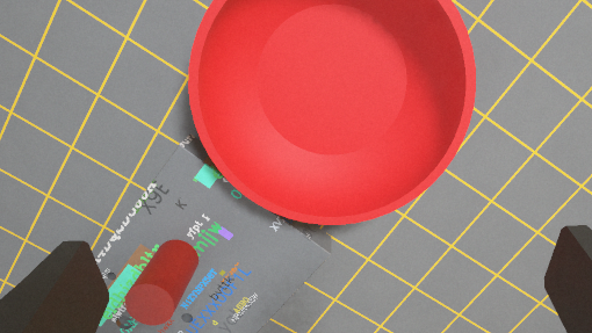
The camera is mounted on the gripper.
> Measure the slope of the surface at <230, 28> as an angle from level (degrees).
58
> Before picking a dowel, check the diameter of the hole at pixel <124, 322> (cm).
1
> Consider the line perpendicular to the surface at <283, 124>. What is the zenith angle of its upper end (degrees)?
0
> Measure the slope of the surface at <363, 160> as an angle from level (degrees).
34
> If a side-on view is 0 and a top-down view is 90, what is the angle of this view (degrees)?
70
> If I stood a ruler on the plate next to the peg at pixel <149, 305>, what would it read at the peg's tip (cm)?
4
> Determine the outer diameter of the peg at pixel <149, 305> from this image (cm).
2
